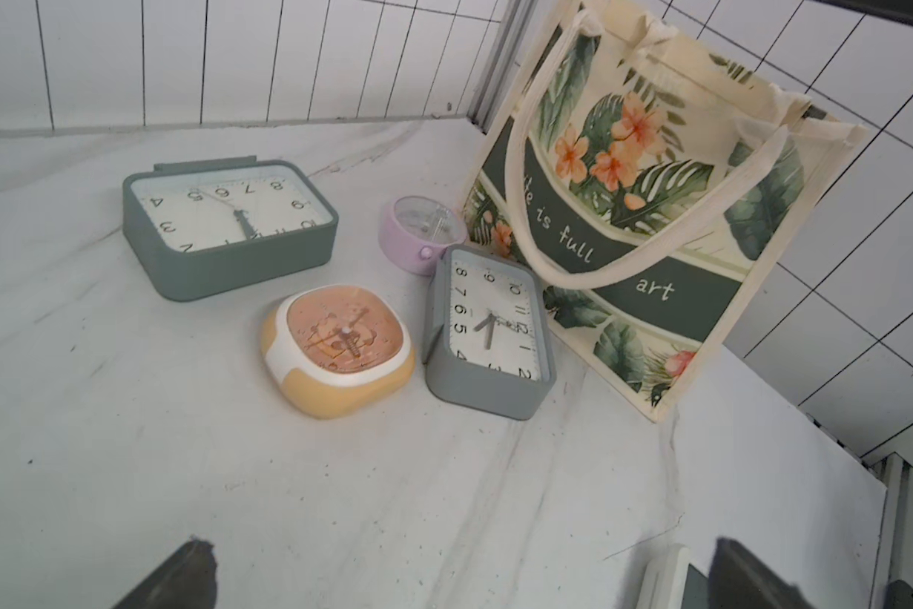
Starting at the middle of the photo, does the path to the canvas bag at <664, 176> head towards or away from the left border?
Away from
Does dragging the canvas bag at <664, 176> leftward take it away from the middle of the image?
No
